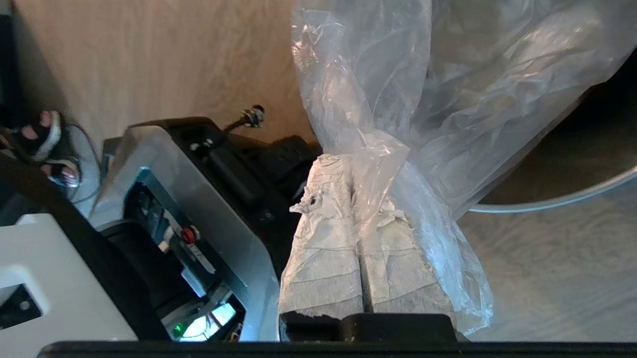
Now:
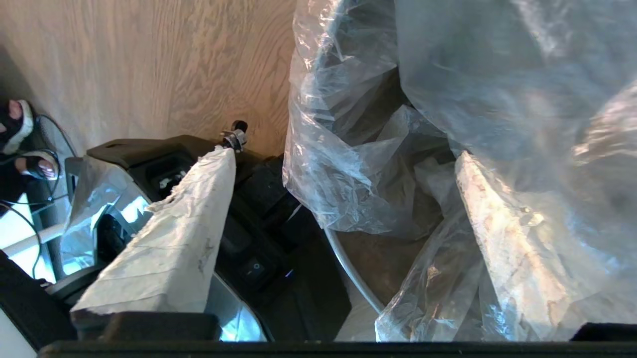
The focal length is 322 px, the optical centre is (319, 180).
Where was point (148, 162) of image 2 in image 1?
[182, 127]
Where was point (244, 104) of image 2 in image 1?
[260, 100]
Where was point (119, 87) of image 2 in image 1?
[149, 93]
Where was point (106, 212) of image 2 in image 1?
[138, 179]
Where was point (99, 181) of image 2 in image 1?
[137, 147]
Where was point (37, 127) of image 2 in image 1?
[64, 135]
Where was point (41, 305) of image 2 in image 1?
[87, 233]
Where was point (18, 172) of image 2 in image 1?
[45, 176]
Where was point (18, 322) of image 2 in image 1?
[71, 240]
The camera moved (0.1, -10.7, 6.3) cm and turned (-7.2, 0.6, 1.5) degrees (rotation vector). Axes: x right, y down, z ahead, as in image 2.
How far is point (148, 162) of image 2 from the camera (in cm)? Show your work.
Same point in image 1: (182, 127)
Lens distortion: small
With the camera's turn undone = (182, 127) rotated by (7.2, -0.6, -1.5) degrees = (172, 88)
Parallax in y = 88 - 162 = -74 px
Pixels from centre = 88 - 180 = -92 px
Depth = (focal length · move down - pixels from centre · move ahead) / parallax = (322 · (-10.7) - (-92) · 6.3) / (-74) = (-3445.4 - (-579.6)) / (-74) = -2865.8 / (-74) = 38.7 cm
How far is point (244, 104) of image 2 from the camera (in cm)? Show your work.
Same point in image 1: (260, 100)
Lens distortion: small
With the camera's turn undone = (260, 100) rotated by (7.2, -0.6, -1.5) degrees = (251, 57)
Parallax in y = 57 - 104 = -47 px
Pixels from centre = 57 - 180 = -123 px
Depth = (focal length · move down - pixels from centre · move ahead) / parallax = (322 · (-10.7) - (-123) · 6.3) / (-47) = (-3445.4 - (-774.9)) / (-47) = -2670.5 / (-47) = 56.8 cm
